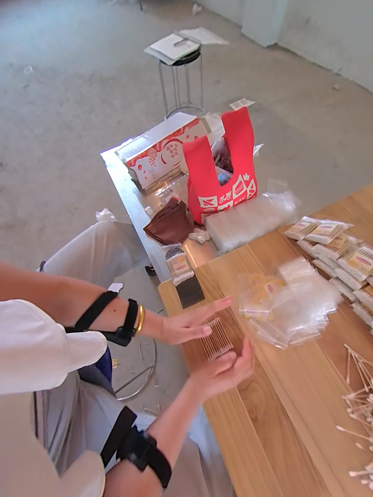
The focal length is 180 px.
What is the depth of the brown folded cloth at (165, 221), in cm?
60.1
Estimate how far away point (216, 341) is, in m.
0.42
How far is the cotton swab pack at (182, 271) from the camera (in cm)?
50.2
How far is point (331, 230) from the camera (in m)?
0.44
